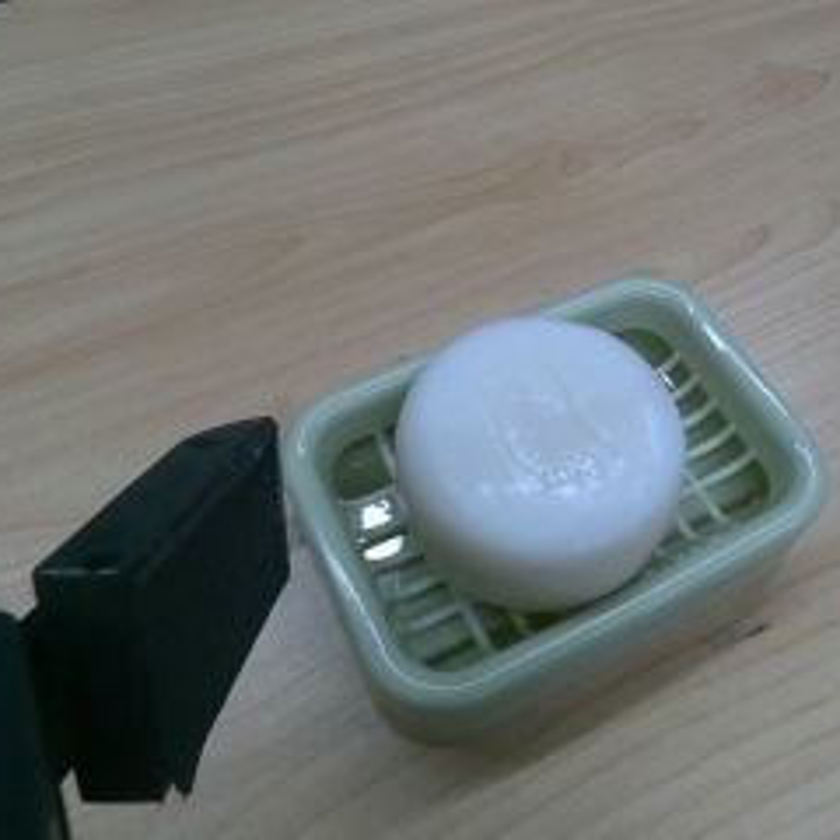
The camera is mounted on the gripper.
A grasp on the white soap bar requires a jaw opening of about 0.062m.
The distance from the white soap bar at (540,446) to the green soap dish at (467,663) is 0.054m.
